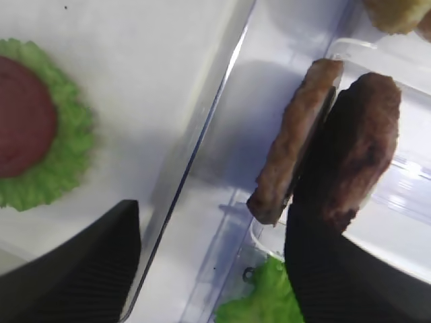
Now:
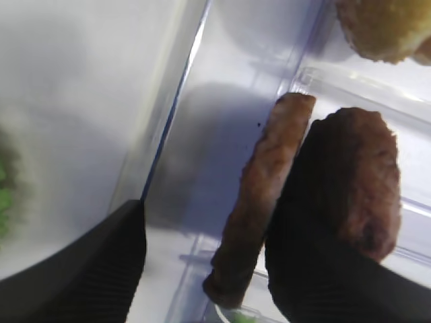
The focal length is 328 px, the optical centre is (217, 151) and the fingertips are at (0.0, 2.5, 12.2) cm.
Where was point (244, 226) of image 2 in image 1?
[284, 146]
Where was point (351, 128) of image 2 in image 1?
[367, 82]
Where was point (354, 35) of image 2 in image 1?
[375, 12]
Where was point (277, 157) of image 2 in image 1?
[313, 96]
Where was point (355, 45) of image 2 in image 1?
[375, 21]
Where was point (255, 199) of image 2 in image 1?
[294, 125]
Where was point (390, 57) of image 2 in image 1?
[402, 29]
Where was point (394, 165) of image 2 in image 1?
[396, 108]
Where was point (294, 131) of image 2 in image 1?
[326, 80]
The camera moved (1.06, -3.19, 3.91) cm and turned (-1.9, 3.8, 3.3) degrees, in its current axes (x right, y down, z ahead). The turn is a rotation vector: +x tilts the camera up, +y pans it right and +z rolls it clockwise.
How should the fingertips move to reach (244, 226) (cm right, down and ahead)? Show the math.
Match in image 1: (284, 146)
Lens distortion: small
With the camera's turn undone = (284, 146) rotated by (1.9, -3.8, -3.3) degrees = (261, 132)
Disparity in y = 132 - 226 = -94 px
Pixels from centre = 132 - 151 = -19 px
Depth = (focal length * move down - pixels from centre * move ahead) / disparity = (328 * (-3.19) - (-19) * 3.91) / (-94) = (-1046.32 - (-74.29)) / (-94) = -972.03 / (-94) = 10.3 cm
Right of the camera = (x - centre x) * depth / focal length = (244 - 217) * 10.3 / 328 = 0.8 cm
Down from the camera = (y - centre y) * depth / focal length = (226 - 151) * 10.3 / 328 = 2.4 cm
From the fingertips = (right, down, depth) - fingertips = (0.8, 2.4, 10.3) - (0.0, 2.5, 12.2) = (0.8, -0.1, -1.9) cm
Would the fingertips close on that exact spot? yes
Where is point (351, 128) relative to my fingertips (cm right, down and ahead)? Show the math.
Match in image 1: (367, 82)
Lens distortion: small
With the camera's turn undone = (367, 82) rotated by (1.9, -3.8, -3.3) degrees = (338, 65)
Disparity in y = 65 - 128 = -63 px
Pixels from centre = 65 - 151 = -86 px
Depth = (focal length * move down - pixels from centre * move ahead) / disparity = (328 * (-3.19) - (-86) * 3.91) / (-63) = (-1046.32 - (-336.26)) / (-63) = -710.06 / (-63) = 11.3 cm
Right of the camera = (x - centre x) * depth / focal length = (351 - 217) * 11.3 / 328 = 4.6 cm
Down from the camera = (y - centre y) * depth / focal length = (128 - 151) * 11.3 / 328 = -0.8 cm
From the fingertips = (right, down, depth) - fingertips = (4.6, -0.8, 11.3) - (0.0, 2.5, 12.2) = (4.6, -3.3, -0.9) cm
Would the fingertips close on that exact spot? no
